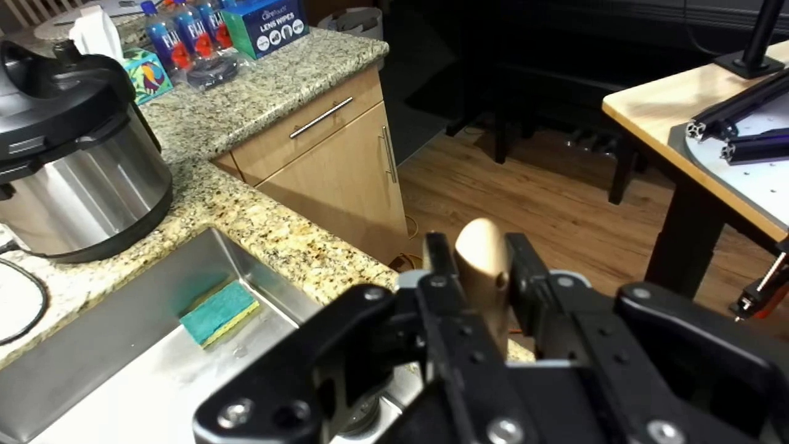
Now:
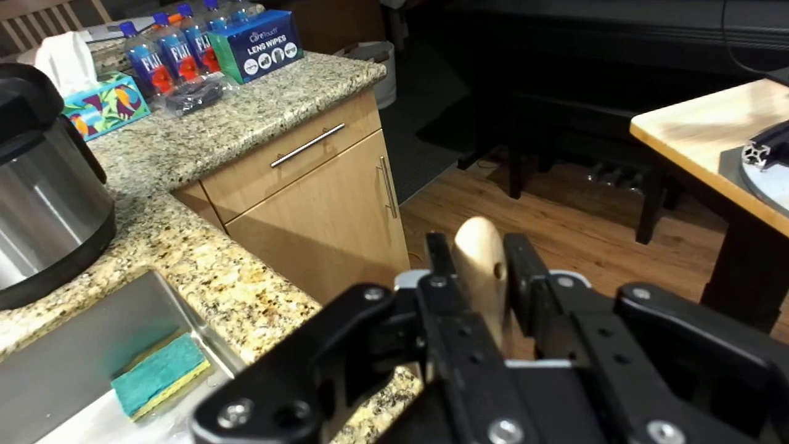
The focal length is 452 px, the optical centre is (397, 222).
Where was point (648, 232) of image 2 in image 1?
[620, 193]
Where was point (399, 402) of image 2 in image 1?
hidden
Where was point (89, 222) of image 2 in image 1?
[157, 190]
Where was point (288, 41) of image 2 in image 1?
[296, 18]
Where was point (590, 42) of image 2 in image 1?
[571, 17]
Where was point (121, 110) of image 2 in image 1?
[147, 85]
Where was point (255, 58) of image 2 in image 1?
[266, 35]
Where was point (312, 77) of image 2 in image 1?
[321, 53]
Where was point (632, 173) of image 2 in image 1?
[607, 139]
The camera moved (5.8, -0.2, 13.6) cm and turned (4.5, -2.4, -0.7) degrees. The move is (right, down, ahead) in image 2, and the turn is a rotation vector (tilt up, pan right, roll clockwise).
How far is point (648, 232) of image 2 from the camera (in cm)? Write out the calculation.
Match in image 1: (620, 193)
Lens distortion: small
With the camera's turn undone = (620, 193) rotated by (-4.5, 2.4, 0.7) degrees = (644, 231)
Shift in x = 644 - 648 = -4 px, too small to triangulate
Depth ≈ 156.4 cm
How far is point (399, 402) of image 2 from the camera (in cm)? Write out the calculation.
Match in image 1: hidden, so can't triangulate
Depth ≈ 38.5 cm
